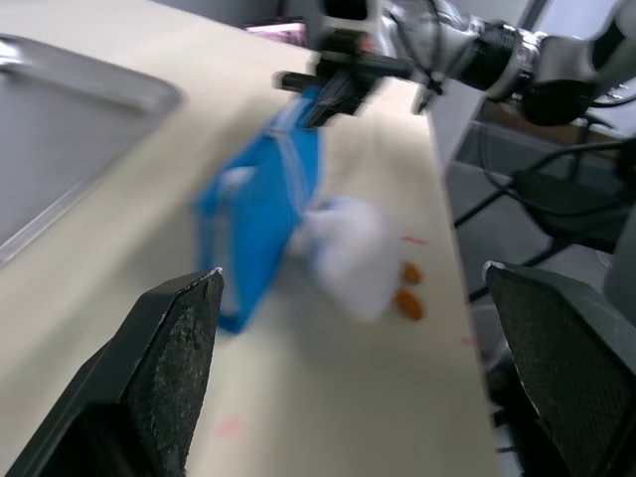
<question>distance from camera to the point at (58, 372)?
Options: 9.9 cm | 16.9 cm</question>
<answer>16.9 cm</answer>
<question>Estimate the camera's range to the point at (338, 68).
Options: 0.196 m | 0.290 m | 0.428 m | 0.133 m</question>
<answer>0.290 m</answer>
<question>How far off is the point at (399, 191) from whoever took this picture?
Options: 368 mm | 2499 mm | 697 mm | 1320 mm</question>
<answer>368 mm</answer>
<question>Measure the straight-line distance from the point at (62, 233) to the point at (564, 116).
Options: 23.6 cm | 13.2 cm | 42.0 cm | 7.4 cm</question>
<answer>42.0 cm</answer>
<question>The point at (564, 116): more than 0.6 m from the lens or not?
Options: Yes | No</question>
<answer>No</answer>
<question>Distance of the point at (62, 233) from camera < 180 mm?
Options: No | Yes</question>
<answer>No</answer>
